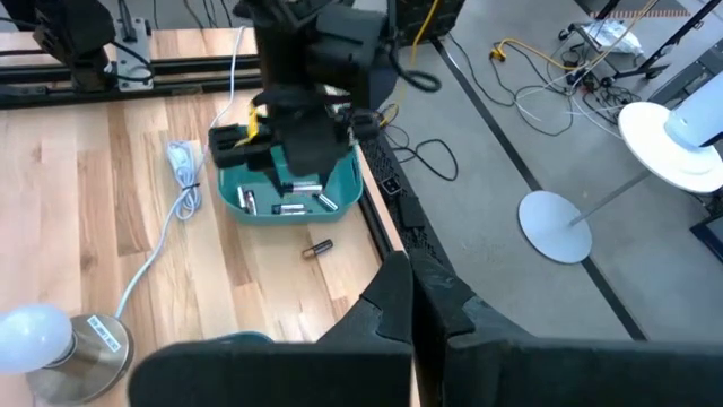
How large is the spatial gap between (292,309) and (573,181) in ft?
6.652

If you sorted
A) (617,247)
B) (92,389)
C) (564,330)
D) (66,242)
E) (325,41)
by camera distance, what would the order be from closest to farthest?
(325,41), (92,389), (66,242), (564,330), (617,247)

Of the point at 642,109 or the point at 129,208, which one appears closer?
the point at 129,208

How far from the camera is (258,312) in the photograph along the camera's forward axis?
1.638 ft

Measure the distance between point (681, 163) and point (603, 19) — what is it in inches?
86.68

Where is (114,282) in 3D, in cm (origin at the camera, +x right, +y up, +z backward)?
(-33.2, -10.2, -47.7)

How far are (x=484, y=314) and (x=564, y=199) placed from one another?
2.133 metres

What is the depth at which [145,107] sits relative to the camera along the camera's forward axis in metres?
0.623

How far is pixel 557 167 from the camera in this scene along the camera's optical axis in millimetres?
2094

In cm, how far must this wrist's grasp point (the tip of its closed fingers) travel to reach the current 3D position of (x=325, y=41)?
24.9

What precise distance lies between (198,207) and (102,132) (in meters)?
0.207

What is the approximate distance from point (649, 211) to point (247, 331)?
94.56 inches

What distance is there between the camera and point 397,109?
2.030 metres

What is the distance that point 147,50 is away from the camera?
2.166 feet

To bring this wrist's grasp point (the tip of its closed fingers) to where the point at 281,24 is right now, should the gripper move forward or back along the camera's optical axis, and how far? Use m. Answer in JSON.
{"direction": "forward", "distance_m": 0.180}

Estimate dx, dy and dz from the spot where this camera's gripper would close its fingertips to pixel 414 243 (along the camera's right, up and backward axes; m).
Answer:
(0.110, -0.080, -0.817)

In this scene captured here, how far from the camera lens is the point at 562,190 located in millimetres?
2003

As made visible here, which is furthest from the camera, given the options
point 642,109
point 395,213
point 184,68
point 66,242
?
point 642,109

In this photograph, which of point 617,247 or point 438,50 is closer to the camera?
point 617,247

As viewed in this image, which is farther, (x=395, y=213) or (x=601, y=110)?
(x=601, y=110)

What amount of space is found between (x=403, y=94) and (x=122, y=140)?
172.4cm

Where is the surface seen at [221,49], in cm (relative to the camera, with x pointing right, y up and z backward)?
(-29.0, 31.1, -72.9)

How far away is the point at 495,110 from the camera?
222.8 cm

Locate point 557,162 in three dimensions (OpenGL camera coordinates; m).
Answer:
(1.111, 0.246, -2.117)

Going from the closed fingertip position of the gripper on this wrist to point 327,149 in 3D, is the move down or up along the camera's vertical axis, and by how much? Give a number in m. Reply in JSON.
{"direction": "up", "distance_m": 0.070}

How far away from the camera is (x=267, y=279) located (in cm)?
52.5

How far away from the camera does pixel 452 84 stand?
88.98 inches
